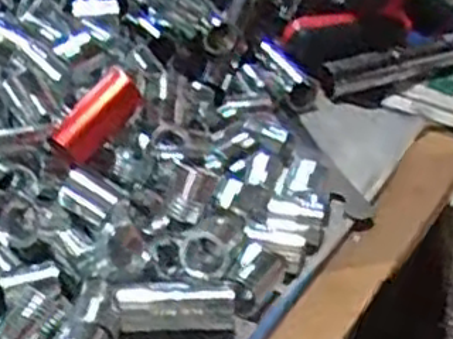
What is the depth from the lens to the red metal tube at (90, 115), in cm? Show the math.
Edge pixels: (134, 78), (59, 153)
Real size parallel to the image plane ≈ 6.6 cm
Size in pixels = √((134 − 59)² + (153 − 78)²) = 106 px
Focal length ≈ 820 px
Distance = focal length × real size ÷ size in pixels = 820 × 6.6 ÷ 106 = 51.1 cm
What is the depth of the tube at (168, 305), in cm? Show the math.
Edge pixels: (117, 308), (235, 306)
Real size parallel to the image plane ≈ 6.8 cm
Size in pixels = √((235 − 117)² + (308 − 306)²) = 118 px
Distance = focal length × real size ÷ size in pixels = 820 × 6.8 ÷ 118 = 47.3 cm
